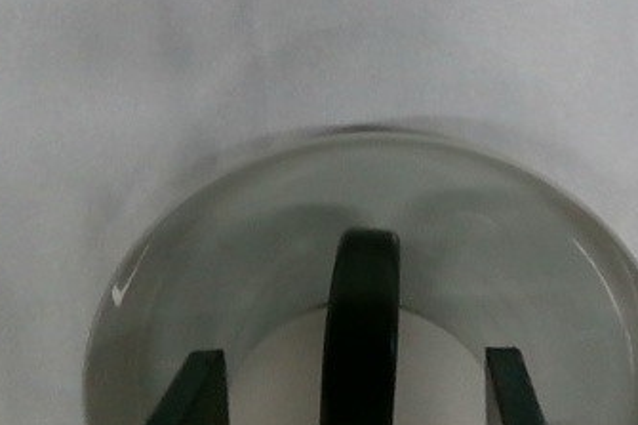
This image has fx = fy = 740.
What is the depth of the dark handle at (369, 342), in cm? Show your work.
True size ≈ 1.6 cm
Endpoints: (325, 339), (397, 344)
Size in pixels = √((397 - 325)² + (344 - 339)²) = 72 px
Distance from the camera = focal length · true size / size in pixels = 740 · 1.6 / 72 = 16.4 cm
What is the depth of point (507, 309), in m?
0.229
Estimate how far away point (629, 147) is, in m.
0.224
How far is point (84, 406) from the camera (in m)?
0.234
